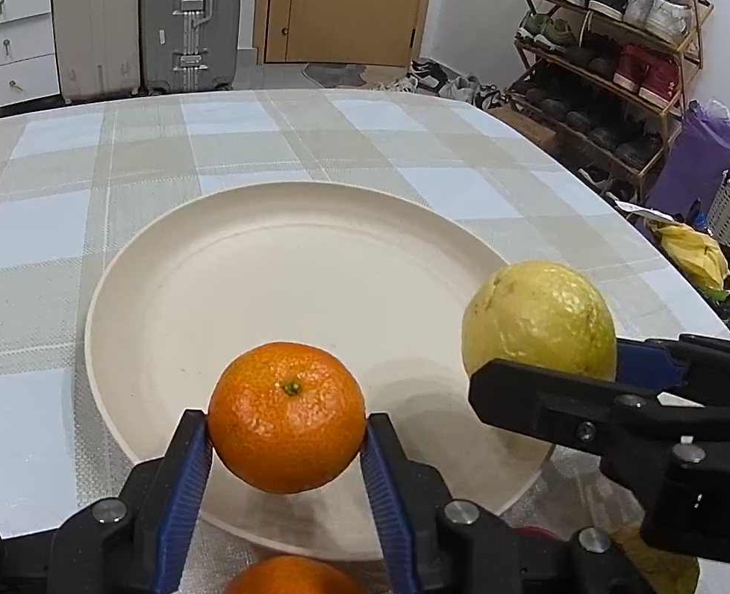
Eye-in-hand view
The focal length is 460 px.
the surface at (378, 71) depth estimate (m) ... 2.997
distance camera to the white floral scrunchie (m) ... not visible
